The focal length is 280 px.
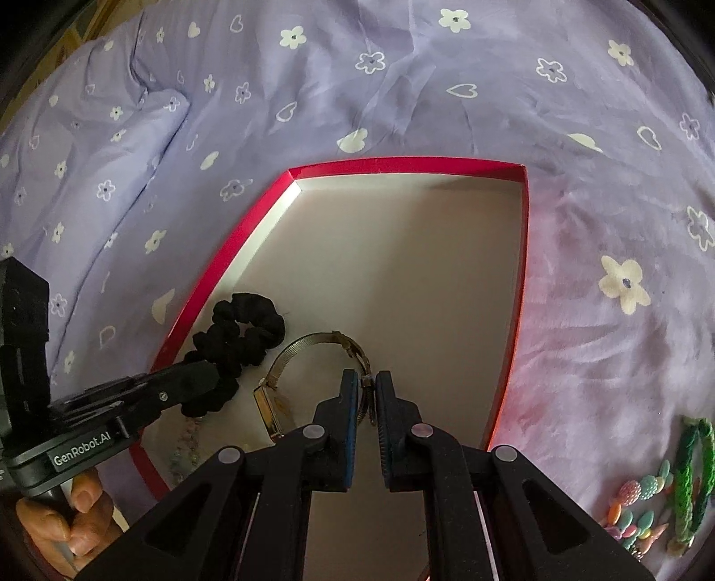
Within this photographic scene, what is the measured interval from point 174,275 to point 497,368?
0.938 ft

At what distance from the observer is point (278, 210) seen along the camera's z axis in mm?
236

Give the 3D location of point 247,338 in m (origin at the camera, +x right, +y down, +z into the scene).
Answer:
(-0.070, 0.020, 0.155)

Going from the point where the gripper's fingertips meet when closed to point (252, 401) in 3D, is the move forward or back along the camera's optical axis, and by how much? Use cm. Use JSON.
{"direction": "forward", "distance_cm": 2.0}

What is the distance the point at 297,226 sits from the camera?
22.1cm

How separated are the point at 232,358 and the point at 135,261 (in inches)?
11.38

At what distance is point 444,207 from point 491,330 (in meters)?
0.10

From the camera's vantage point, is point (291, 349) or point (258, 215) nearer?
point (291, 349)

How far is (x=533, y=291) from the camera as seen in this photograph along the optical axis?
0.13 meters

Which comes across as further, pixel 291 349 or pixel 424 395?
pixel 291 349

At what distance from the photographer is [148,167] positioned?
15.69 inches

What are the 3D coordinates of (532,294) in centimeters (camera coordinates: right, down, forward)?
(9.3, -0.7, 13.0)

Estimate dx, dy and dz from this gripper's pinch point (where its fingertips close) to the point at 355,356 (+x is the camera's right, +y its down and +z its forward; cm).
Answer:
(-0.5, -1.1, 0.9)

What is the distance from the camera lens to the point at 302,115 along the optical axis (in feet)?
0.98

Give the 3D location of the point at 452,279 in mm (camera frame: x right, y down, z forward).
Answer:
(50, -15, 149)

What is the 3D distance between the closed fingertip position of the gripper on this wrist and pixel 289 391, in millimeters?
47

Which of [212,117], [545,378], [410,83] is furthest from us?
[212,117]

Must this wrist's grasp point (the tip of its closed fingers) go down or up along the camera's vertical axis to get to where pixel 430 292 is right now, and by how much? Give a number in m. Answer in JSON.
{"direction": "up", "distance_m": 0.044}

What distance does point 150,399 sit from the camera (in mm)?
99

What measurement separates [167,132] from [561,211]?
0.71 meters

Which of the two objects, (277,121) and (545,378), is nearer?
(545,378)

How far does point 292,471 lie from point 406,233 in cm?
15.4

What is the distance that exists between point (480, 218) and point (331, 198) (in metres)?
0.13

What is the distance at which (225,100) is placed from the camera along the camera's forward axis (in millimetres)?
357

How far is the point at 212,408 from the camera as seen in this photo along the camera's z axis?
0.14 metres

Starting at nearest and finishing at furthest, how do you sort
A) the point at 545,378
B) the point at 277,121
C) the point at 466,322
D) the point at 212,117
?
the point at 545,378 < the point at 466,322 < the point at 277,121 < the point at 212,117

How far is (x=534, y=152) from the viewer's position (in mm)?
170
